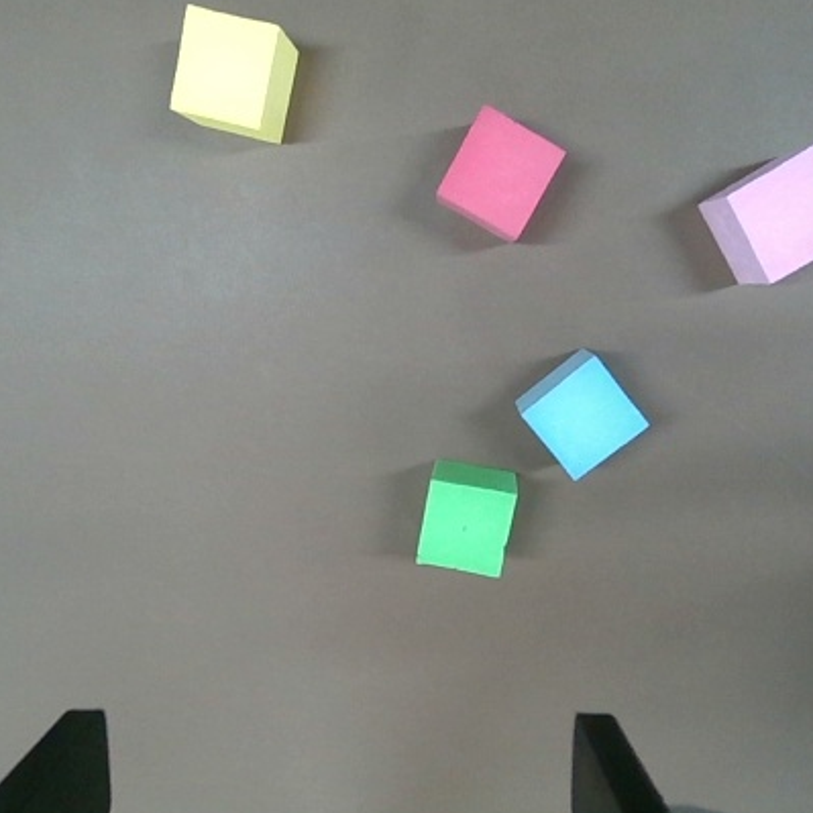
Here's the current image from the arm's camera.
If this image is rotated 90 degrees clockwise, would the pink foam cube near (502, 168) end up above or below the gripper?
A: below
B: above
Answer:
A
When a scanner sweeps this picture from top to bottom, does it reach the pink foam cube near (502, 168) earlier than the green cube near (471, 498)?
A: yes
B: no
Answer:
A
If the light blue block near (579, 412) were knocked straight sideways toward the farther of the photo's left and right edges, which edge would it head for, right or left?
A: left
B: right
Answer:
A
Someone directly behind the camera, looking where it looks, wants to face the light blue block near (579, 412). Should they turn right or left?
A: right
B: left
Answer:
A
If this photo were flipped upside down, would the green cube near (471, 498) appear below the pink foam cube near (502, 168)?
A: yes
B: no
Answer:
B
